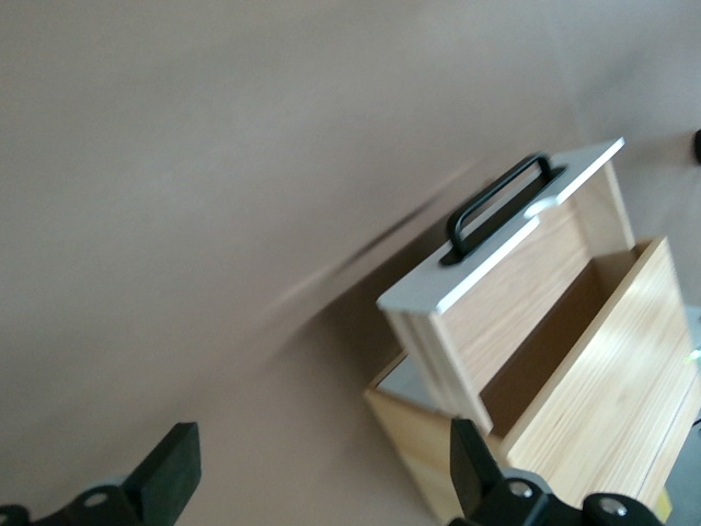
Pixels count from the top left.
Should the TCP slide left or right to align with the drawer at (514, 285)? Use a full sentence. In the photo, the drawer at (514, 285) is found to the right of the gripper.
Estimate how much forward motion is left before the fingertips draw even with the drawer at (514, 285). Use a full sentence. Looking down the gripper's axis, the fingertips are behind the drawer at (514, 285) by 0.313 meters.
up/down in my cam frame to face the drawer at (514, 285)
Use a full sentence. To face the drawer at (514, 285) head-on, the arm should shift in its camera frame up.
